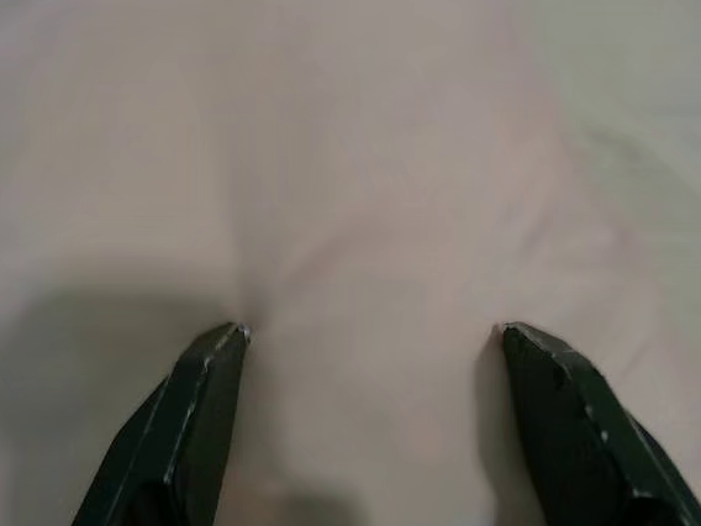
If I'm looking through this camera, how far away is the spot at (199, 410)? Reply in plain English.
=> The depth at the spot at (199, 410) is 3.1 in.
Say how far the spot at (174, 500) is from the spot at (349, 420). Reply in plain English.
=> The actual distance between the spot at (174, 500) and the spot at (349, 420) is close to 1.7 in.
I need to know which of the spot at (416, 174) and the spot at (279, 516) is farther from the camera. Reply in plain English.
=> Of the spot at (416, 174) and the spot at (279, 516), the more remote from the camera is the spot at (416, 174).
